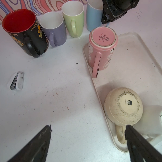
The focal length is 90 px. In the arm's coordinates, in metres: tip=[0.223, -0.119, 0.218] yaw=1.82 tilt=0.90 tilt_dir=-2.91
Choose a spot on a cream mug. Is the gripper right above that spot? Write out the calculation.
Cream mug: pixel (123, 105)
Spot straight below the gripper: (85, 127)
Gap right in the picture ~ 0.091 m
Gap up in the picture ~ 0.046 m
Picture right, in the arm's axes = (cos(yaw), sin(yaw)) = (cos(1.82), sin(1.82)) = (-0.247, 0.969)
Picture up, in the arm's axes = (-sin(yaw), cos(yaw)) = (-0.969, -0.247)
Move = gap right * picture right + gap up * picture up = 0.091 * (-0.247, 0.969) + 0.046 * (-0.969, -0.247) = (-0.067, 0.077) m
New position = tip + move = (0.223, -0.119) + (-0.067, 0.077) = (0.156, -0.042) m
Distance to move = sqrt((-0.067)**2 + 0.077**2) = 0.102 m
Lined up (within 0.02 m)? 0.102 >= 0.02, so no
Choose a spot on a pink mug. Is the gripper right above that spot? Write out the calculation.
Pink mug: pixel (102, 47)
Spot straight below the gripper: (85, 127)
Gap right in the picture ~ 0.044 m
Gap up in the picture ~ 0.185 m
Picture right, in the arm's axes = (cos(yaw), sin(yaw)) = (cos(1.82), sin(1.82)) = (-0.247, 0.969)
Picture up, in the arm's axes = (-sin(yaw), cos(yaw)) = (-0.969, -0.247)
Move = gap right * picture right + gap up * picture up = 0.044 * (-0.247, 0.969) + 0.185 * (-0.969, -0.247) = (-0.190, -0.003) m
New position = tip + move = (0.223, -0.119) + (-0.190, -0.003) = (0.033, -0.122) m
Distance to move = sqrt((-0.190)**2 + (-0.003)**2) = 0.190 m
Lined up (within 0.02 m)? 0.190 >= 0.02, so no
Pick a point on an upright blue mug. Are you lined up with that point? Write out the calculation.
Upright blue mug: pixel (93, 15)
Spot straight below the gripper: (85, 127)
Gap right in the picture ~ 0.027 m
Gap up in the picture ~ 0.356 m
Picture right, in the arm's axes = (cos(yaw), sin(yaw)) = (cos(1.82), sin(1.82)) = (-0.247, 0.969)
Picture up, in the arm's axes = (-sin(yaw), cos(yaw)) = (-0.969, -0.247)
Move = gap right * picture right + gap up * picture up = 0.027 * (-0.247, 0.969) + 0.356 * (-0.969, -0.247) = (-0.352, -0.062) m
New position = tip + move = (0.223, -0.119) + (-0.352, -0.062) = (-0.129, -0.181) m
Distance to move = sqrt((-0.352)**2 + (-0.062)**2) = 0.357 m
Lined up (within 0.02 m)? 0.357 >= 0.02, so no
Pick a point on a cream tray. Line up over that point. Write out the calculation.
Cream tray: pixel (147, 63)
Spot straight below the gripper: (85, 127)
Gap right in the picture ~ 0.250 m
Gap up in the picture ~ 0.218 m
Picture right, in the arm's axes = (cos(yaw), sin(yaw)) = (cos(1.82), sin(1.82)) = (-0.247, 0.969)
Picture up, in the arm's axes = (-sin(yaw), cos(yaw)) = (-0.969, -0.247)
Move = gap right * picture right + gap up * picture up = 0.250 * (-0.247, 0.969) + 0.218 * (-0.969, -0.247) = (-0.273, 0.188) m
New position = tip + move = (0.223, -0.119) + (-0.273, 0.188) = (-0.050, 0.069) m
Distance to move = sqrt((-0.273)**2 + 0.188**2) = 0.331 m
Lined up already (within 0.02 m)? 0.331 >= 0.02, so no
